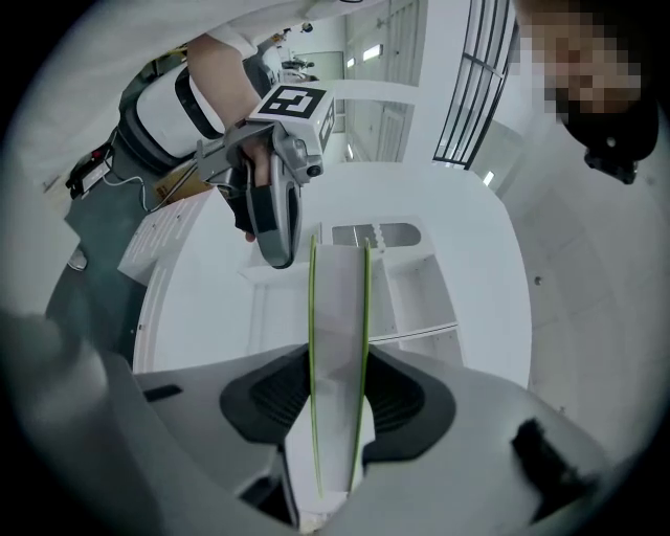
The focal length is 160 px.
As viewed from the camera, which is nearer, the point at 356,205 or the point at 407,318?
the point at 407,318

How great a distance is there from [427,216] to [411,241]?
66.0 cm

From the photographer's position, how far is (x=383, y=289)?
2.710 feet

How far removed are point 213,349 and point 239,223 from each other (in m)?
0.715

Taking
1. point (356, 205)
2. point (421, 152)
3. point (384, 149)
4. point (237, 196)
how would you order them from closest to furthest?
point (237, 196) → point (356, 205) → point (421, 152) → point (384, 149)

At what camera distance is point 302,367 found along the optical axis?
0.089 metres

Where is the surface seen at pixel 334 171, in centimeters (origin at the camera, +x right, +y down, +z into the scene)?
(-1.9, -112.7, 168.1)

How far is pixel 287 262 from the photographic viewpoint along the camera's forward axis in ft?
0.483

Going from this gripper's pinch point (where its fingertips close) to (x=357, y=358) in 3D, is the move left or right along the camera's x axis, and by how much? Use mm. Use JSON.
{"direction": "right", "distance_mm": 21}

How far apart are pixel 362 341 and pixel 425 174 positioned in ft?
7.507

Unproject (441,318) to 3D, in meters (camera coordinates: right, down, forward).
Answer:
(0.586, 0.286, 0.767)

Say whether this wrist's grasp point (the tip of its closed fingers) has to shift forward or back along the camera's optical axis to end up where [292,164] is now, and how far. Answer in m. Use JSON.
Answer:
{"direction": "forward", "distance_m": 0.038}

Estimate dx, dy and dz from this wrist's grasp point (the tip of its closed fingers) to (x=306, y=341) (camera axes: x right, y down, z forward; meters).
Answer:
(-0.166, 0.375, 0.749)

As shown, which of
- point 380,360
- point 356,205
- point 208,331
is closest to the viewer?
point 380,360

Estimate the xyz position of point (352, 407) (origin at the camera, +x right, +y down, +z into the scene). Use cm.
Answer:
(1.2, 10.3, 9.4)

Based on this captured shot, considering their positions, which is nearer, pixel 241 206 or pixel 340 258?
pixel 340 258

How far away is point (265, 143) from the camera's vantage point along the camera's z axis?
0.113 metres

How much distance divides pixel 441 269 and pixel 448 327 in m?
0.306

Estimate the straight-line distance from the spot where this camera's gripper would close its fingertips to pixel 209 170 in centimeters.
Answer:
20.0

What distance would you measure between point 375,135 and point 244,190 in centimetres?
349.5

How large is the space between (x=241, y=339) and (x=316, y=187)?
1.470 m

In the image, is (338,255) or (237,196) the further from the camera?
(237,196)

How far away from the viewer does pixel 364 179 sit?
1.578 m

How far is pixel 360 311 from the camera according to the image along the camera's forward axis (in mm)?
99

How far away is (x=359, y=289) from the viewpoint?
99mm

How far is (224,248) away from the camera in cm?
71.6

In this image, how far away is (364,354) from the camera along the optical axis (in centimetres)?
9.6
